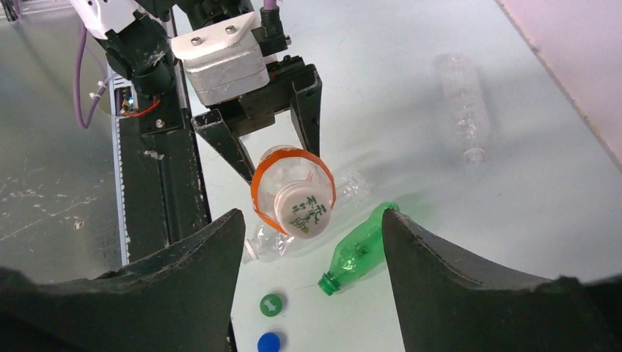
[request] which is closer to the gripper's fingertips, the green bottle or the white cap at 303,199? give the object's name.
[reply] The white cap.
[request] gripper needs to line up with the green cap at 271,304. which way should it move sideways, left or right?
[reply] Left.
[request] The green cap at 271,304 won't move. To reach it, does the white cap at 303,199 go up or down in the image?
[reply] Down.
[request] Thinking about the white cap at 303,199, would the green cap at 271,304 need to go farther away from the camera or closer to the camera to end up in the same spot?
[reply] Closer.
